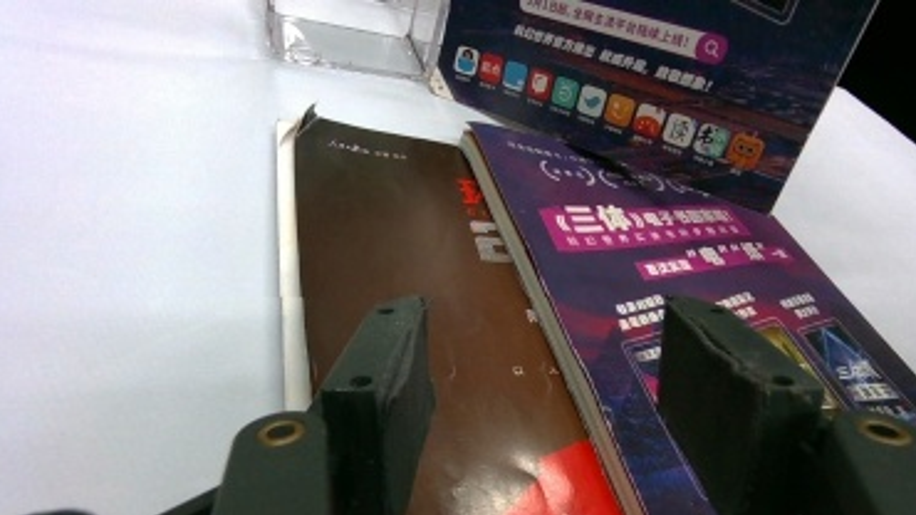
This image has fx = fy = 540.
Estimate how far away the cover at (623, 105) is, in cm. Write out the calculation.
Real size ≈ 18.0 cm
Edges: (471, 105), (823, 105)
Apparent size = 823 − 471 = 352 px
Depth = focal length × real size / apparent size = 540 × 18.0 / 352 = 27.6 cm
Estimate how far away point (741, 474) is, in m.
0.08
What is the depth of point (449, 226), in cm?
20.9
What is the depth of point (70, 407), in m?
0.13
